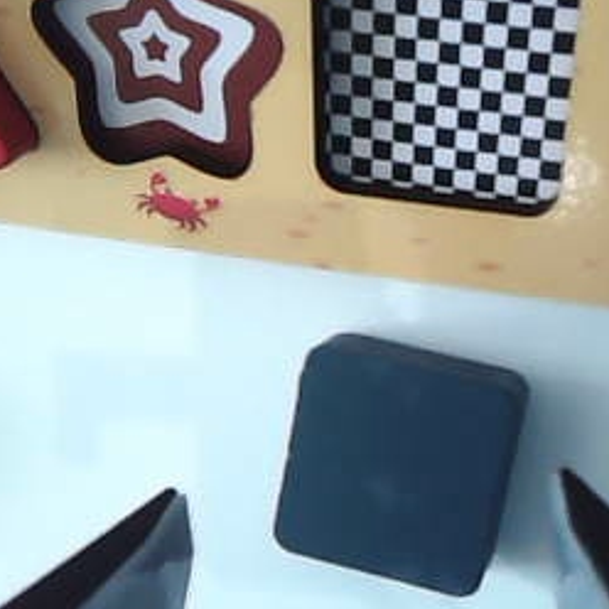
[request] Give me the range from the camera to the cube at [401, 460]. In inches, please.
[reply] ~6.2 in
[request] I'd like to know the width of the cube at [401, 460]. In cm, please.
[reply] ~3.2 cm
